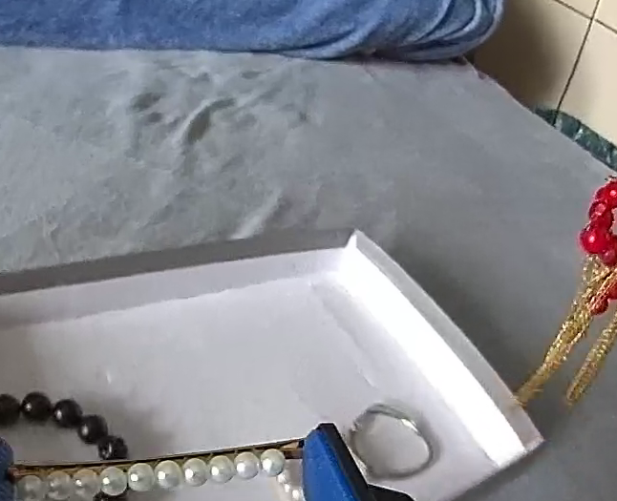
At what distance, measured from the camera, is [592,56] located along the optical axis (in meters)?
1.360

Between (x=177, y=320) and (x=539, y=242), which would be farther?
(x=539, y=242)

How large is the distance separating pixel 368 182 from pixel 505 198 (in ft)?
0.574

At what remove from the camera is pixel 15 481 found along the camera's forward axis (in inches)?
3.96

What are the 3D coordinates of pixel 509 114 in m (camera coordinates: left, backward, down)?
(-0.331, -0.896, -0.216)

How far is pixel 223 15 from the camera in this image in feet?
2.607

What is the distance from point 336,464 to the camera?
0.103 meters

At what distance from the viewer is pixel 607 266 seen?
17.1 centimetres

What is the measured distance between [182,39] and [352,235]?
51.9 centimetres

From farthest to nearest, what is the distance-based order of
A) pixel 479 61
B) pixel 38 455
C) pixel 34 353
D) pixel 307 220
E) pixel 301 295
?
pixel 479 61 → pixel 307 220 → pixel 301 295 → pixel 34 353 → pixel 38 455

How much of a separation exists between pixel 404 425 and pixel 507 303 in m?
0.182

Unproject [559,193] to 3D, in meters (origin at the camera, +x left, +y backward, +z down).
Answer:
(-0.319, -0.692, -0.074)

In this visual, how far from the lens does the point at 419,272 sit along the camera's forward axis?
0.450m

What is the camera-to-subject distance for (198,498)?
240mm

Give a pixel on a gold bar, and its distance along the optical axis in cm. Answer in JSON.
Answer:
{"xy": [153, 472], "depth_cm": 11.2}

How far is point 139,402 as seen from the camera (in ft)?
0.899

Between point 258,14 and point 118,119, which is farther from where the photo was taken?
point 258,14

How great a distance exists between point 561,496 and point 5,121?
51.4cm
